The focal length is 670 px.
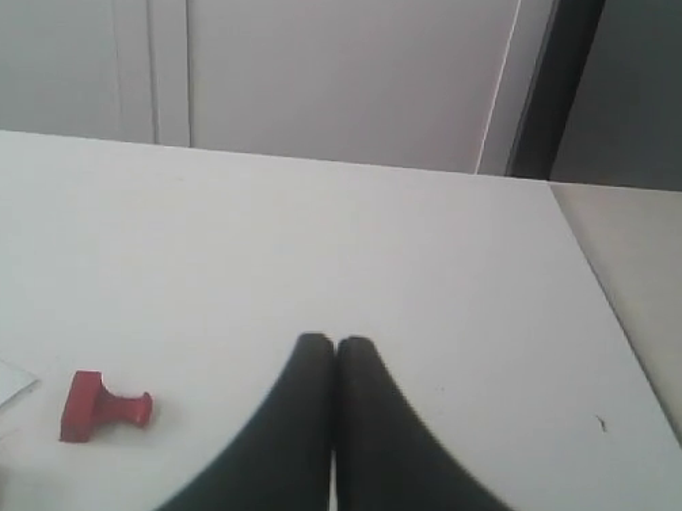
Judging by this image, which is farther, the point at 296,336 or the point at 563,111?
the point at 563,111

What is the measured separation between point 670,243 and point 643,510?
33.9 centimetres

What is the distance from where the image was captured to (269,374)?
514 mm

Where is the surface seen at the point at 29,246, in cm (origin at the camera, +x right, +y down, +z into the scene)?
(-28.6, -0.9, 61.6)

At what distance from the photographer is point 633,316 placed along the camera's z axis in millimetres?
600

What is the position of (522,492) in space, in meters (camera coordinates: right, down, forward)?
(0.118, 0.153, 0.451)

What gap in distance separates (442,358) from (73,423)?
273mm

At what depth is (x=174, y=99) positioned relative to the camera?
0.993 m

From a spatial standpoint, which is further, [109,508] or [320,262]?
[320,262]

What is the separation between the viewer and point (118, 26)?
0.933 metres

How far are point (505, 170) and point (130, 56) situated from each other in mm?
590

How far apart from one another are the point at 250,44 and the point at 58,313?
20.96 inches

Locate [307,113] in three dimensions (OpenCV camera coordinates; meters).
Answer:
(-0.051, -0.215, 0.995)

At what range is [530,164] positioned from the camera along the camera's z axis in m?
0.993

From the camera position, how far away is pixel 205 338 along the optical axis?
1.770ft

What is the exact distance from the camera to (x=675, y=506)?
1.480 feet

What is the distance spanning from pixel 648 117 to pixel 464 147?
0.256 metres

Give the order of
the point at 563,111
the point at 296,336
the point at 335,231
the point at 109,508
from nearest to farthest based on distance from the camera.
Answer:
1. the point at 109,508
2. the point at 296,336
3. the point at 335,231
4. the point at 563,111

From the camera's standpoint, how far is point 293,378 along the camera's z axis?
0.098 m

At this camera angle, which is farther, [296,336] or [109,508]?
[296,336]

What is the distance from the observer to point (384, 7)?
2.953 feet

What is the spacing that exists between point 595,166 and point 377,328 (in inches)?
21.28

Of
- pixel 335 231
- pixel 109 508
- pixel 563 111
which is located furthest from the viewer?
pixel 563 111
